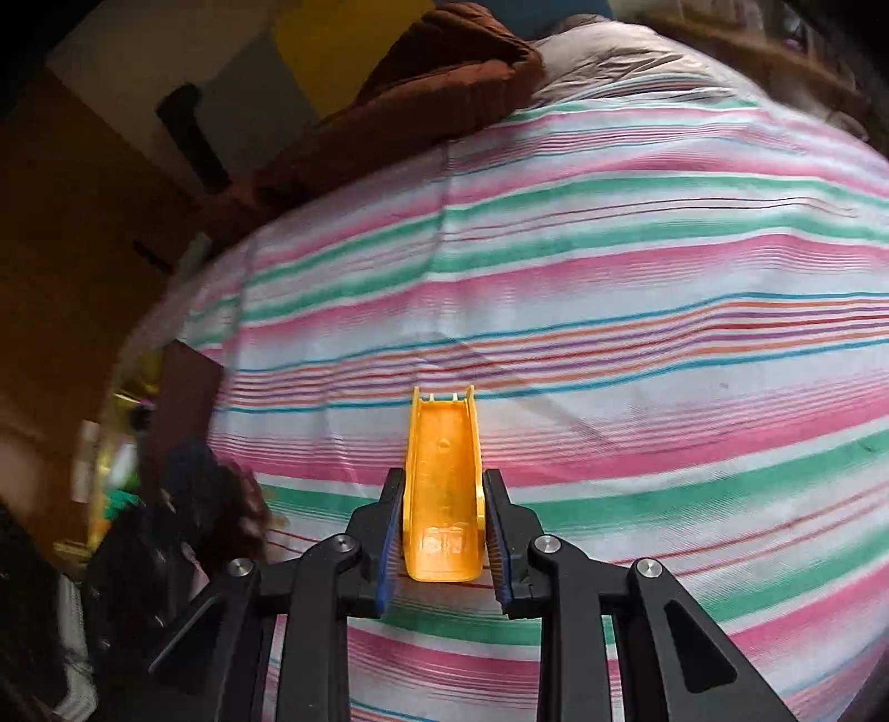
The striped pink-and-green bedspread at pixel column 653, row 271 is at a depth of 13.6 centimetres.
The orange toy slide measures 2.4 centimetres across.
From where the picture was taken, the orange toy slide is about 10.6 centimetres away.
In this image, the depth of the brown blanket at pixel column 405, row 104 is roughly 21.4 centimetres.
